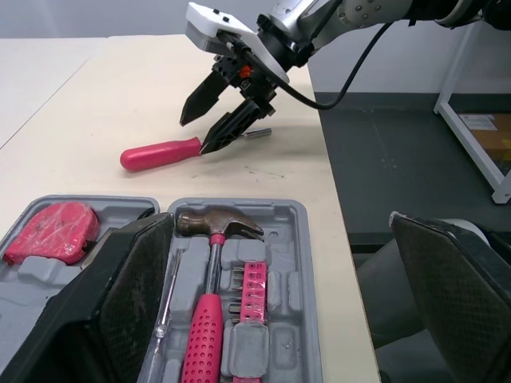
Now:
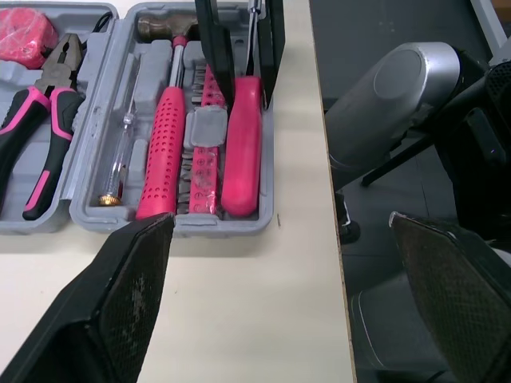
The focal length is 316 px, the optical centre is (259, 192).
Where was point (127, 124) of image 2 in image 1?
[160, 338]
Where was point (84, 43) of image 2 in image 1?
hidden
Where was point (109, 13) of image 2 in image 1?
[152, 208]
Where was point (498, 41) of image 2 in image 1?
[496, 178]
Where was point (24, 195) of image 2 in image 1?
out of view
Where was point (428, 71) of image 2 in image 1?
hidden
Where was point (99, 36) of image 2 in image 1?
hidden
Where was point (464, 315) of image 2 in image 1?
on the gripper
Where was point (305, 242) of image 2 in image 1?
out of view
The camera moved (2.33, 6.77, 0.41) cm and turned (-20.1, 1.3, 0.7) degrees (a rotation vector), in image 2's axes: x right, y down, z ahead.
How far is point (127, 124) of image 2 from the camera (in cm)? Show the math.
Match in image 1: (160, 338)
Lens distortion: small
Corrected for the turn = (160, 338) rotated by (20.1, -1.3, -0.7) degrees = (162, 220)
Parallax in y = 220 − 124 = 96 px
Pixels from centre = 220 − 192 = 28 px
Depth = (focal length × move down − pixels from centre × move ahead) ÷ parallax = (316 × 6.77 − 28 × 0.41) ÷ 96 = (2139.32 − 11.48) ÷ 96 = 2127.84 ÷ 96 = 22.2 cm
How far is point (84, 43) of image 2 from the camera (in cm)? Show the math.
Match in image 1: hidden, so can't triangulate
Estimated depth ≈ 25.4 cm
